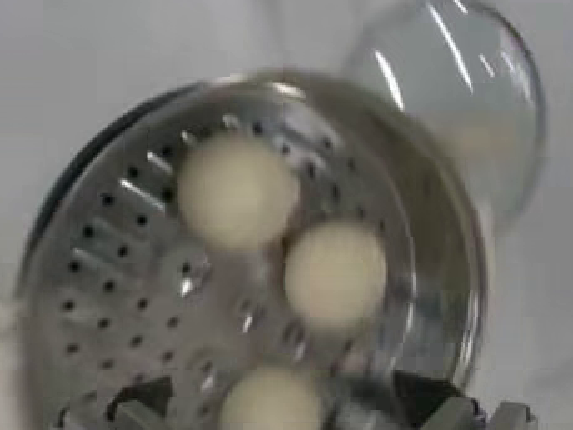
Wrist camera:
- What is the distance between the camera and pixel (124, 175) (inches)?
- ~13.2 inches
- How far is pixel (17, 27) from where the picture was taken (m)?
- ~0.430 meters
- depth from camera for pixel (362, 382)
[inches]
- ~16.6 inches
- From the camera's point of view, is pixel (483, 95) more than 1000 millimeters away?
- no
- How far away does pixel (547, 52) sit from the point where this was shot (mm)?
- ~661 millimeters
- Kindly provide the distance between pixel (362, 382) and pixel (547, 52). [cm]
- ~46.4 centimeters
